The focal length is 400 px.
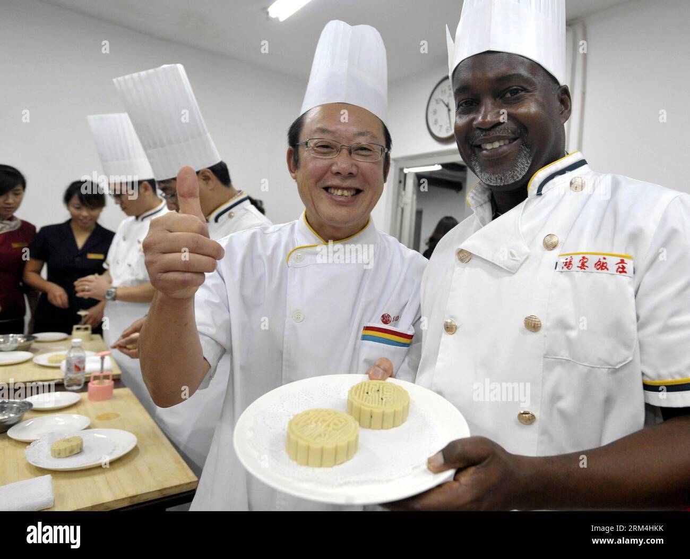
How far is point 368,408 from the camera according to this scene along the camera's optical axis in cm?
93

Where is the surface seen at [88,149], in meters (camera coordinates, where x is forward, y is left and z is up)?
(4.50, 2.90, 1.47)

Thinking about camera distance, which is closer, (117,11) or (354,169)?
(354,169)

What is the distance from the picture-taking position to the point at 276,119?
577 cm

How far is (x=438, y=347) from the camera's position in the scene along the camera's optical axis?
115 cm

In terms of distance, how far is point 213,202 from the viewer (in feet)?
8.38

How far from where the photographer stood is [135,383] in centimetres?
261

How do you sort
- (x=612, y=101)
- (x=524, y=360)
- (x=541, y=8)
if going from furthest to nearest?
(x=612, y=101) > (x=541, y=8) > (x=524, y=360)

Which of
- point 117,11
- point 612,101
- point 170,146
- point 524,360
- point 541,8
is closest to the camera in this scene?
point 524,360

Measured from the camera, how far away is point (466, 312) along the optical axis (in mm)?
1076

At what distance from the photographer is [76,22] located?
4312 mm

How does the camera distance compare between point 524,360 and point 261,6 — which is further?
point 261,6

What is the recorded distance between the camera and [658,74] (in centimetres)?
318

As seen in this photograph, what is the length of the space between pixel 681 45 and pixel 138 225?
14.9 ft

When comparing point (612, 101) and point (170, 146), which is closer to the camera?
point (170, 146)

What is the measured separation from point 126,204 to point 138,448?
247 cm

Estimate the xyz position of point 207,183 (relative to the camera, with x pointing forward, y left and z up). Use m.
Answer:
(2.52, 0.87, 0.61)

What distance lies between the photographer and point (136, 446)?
5.14 ft

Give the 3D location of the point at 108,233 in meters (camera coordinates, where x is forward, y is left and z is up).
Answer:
(3.87, 2.30, 0.45)

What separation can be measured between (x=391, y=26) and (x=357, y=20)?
14.1 inches

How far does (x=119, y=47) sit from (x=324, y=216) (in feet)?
15.7

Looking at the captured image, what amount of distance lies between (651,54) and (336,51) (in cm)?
316

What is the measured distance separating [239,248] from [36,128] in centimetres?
434
